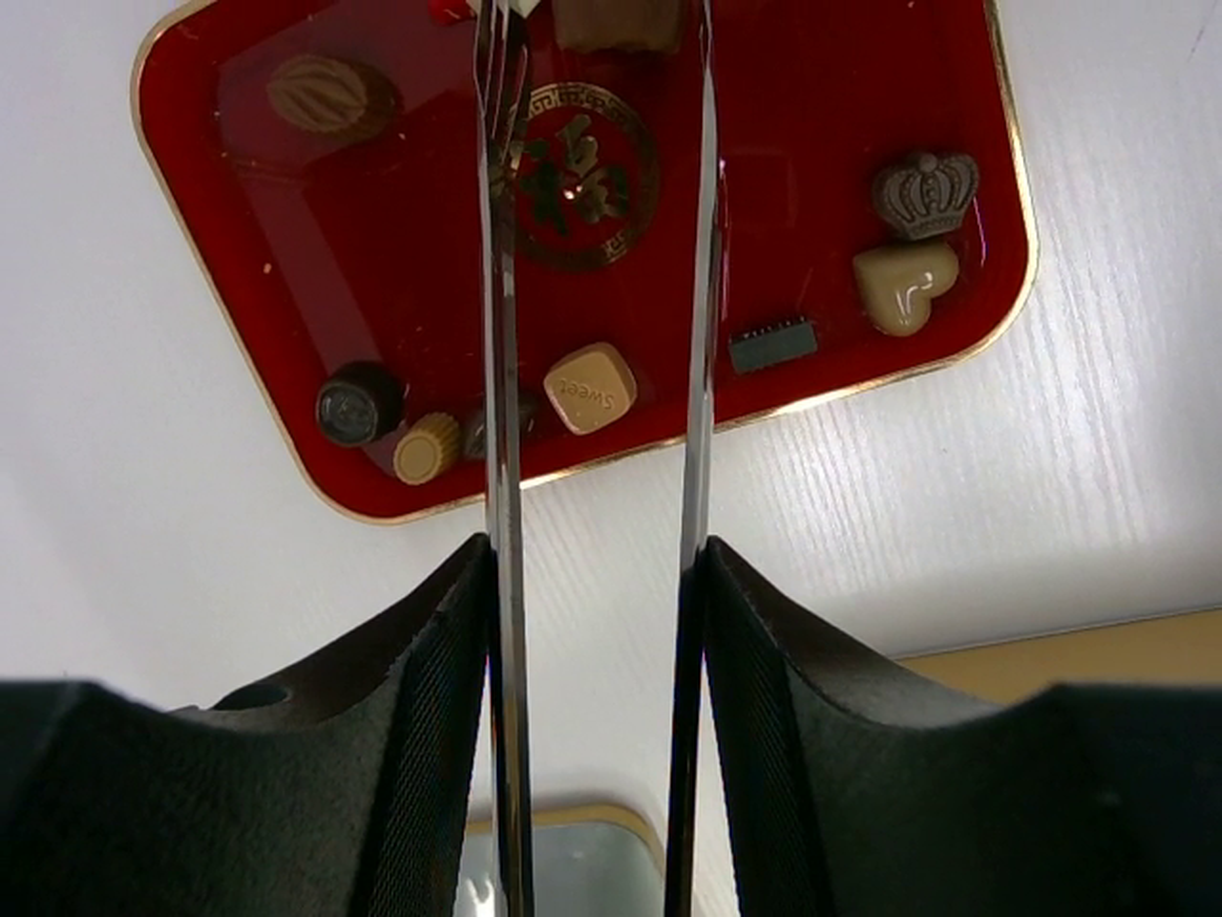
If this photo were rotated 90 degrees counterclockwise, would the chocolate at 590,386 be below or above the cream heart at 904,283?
below
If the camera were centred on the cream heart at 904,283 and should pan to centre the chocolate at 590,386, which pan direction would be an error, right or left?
right
